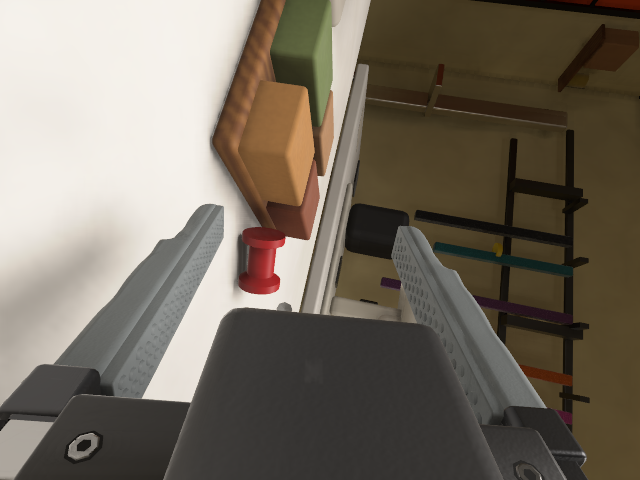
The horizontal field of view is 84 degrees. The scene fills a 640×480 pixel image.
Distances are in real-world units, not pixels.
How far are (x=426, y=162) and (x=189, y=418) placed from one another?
117.41 inches

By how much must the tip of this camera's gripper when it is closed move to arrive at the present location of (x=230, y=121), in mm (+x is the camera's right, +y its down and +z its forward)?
(-60, -81, 88)

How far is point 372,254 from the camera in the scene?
2.16 metres

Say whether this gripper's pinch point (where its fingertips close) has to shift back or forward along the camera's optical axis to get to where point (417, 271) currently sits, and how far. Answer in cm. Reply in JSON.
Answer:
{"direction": "back", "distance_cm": 3.3}

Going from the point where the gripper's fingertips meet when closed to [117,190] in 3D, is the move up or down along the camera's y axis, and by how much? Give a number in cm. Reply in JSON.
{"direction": "up", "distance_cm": 2.0}

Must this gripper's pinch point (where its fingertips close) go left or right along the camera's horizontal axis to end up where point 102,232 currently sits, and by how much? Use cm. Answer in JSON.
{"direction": "left", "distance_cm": 9.8}

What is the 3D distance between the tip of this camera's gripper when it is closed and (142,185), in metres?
0.10

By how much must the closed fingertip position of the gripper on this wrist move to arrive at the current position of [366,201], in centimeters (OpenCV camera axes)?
(36.3, -29.3, 257.4)

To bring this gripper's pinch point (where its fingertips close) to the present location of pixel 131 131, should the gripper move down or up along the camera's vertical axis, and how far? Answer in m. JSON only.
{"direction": "up", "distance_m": 0.049}

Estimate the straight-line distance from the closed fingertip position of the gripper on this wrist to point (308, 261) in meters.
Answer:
0.75

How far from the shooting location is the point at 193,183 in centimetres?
24.4

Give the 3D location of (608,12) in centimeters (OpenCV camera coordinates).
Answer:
(184.0, -145.1, 227.0)

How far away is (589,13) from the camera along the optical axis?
2.30 meters

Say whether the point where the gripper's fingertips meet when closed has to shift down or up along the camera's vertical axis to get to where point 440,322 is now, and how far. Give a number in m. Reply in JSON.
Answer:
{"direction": "down", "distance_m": 0.030}

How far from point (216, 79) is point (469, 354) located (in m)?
0.24

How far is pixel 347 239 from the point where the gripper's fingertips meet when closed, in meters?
1.87

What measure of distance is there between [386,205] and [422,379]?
2.74 m

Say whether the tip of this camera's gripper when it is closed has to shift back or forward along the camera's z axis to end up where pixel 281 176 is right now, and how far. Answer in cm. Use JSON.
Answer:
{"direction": "forward", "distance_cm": 11.6}

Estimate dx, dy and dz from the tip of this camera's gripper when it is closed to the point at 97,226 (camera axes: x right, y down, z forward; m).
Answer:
(-0.097, -0.002, -0.006)

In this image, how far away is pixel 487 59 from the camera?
288.8 centimetres
